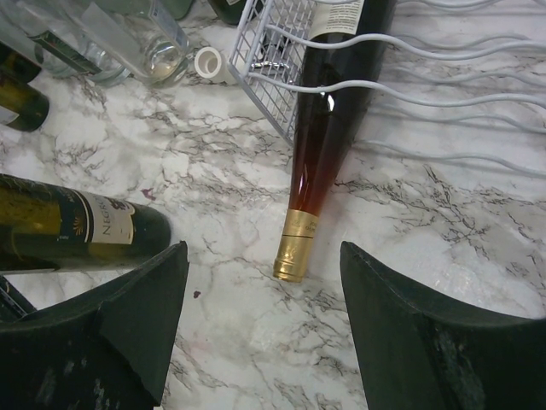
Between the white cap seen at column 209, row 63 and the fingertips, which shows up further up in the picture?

In the picture, the white cap seen at column 209, row 63 appears further up.

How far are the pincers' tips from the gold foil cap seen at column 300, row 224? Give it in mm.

Close to 148 mm.

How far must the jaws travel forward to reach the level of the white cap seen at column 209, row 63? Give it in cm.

Close to 29.3 cm.

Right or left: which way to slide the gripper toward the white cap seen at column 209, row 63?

Pretty sure it's left.

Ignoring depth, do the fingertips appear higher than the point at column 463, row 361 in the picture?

Yes.

